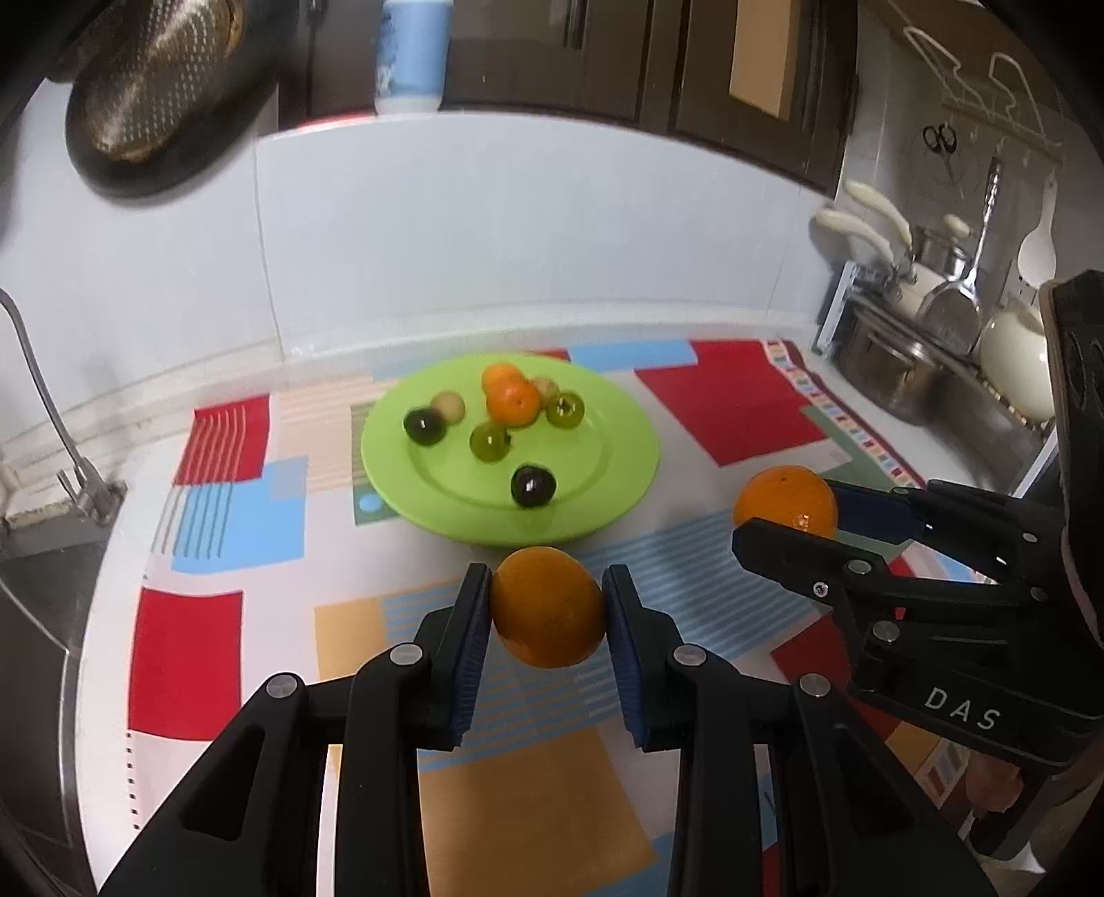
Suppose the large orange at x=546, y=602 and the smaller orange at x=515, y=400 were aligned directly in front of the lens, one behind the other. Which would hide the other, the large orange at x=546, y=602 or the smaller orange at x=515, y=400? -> the large orange
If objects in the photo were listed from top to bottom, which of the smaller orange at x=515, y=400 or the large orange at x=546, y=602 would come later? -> the large orange
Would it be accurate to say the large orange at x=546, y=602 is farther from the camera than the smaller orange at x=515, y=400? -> no
